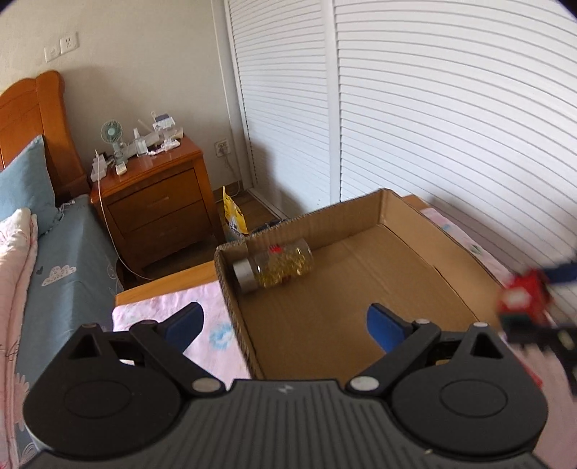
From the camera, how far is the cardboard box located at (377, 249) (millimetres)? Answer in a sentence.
Seen from the camera, the cardboard box located at (377, 249) lies at a depth of 360 millimetres.
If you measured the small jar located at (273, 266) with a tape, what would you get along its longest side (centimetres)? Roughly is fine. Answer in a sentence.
In real life, the small jar located at (273, 266) is about 9 centimetres long.
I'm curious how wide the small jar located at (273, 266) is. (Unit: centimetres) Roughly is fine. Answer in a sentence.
The small jar located at (273, 266) is roughly 4 centimetres across.
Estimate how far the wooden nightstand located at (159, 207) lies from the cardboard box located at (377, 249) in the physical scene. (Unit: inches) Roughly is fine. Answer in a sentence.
The vector from the cardboard box located at (377, 249) to the wooden nightstand located at (159, 207) has a length of 35 inches.
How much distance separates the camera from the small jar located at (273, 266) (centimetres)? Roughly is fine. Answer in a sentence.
Seen from the camera, the small jar located at (273, 266) lies at a depth of 32 centimetres.
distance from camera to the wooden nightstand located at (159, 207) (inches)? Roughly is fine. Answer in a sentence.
The depth of the wooden nightstand located at (159, 207) is 39 inches.
